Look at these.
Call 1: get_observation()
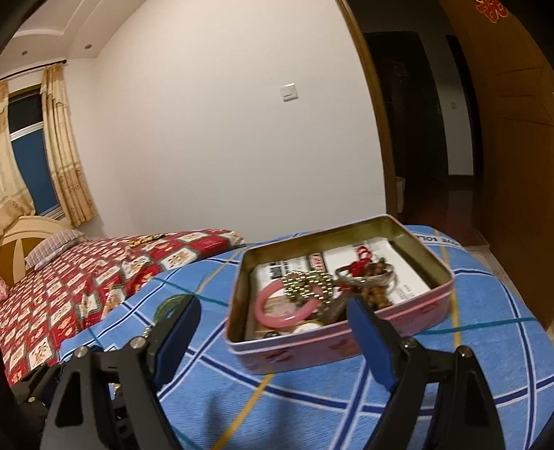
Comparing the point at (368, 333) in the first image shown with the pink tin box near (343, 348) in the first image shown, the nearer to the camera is the point at (368, 333) in the first image shown.
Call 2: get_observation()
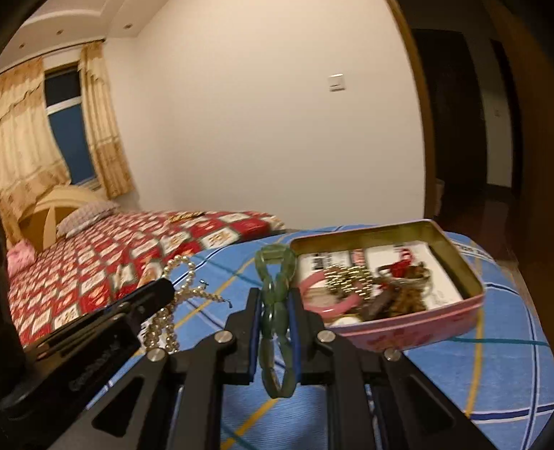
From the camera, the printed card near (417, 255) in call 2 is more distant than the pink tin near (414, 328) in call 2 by 111 mm.
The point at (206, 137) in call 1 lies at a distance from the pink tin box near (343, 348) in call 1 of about 1480 mm.
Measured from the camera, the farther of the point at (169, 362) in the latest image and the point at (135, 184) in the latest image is the point at (135, 184) in the latest image.
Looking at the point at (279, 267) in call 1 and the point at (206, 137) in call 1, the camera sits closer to the point at (279, 267) in call 1.
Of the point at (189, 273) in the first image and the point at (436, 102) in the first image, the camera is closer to the point at (189, 273) in the first image.
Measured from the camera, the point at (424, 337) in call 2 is 137 mm away.
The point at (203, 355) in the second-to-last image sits 185 mm from the camera.
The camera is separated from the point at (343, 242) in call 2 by 282 mm.
